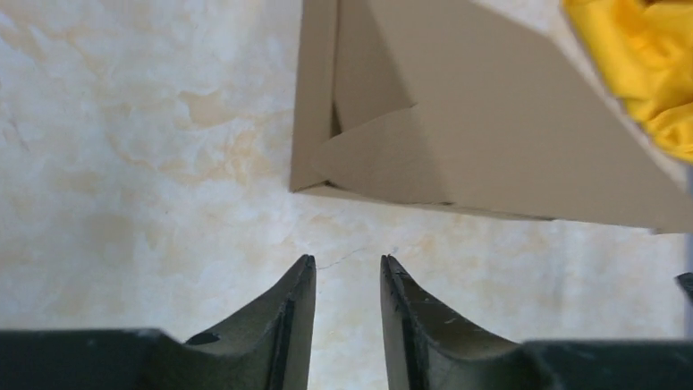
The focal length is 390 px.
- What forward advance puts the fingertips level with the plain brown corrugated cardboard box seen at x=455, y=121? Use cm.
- 8.1 cm
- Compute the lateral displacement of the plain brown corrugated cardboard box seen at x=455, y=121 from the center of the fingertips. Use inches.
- 2.2 in right
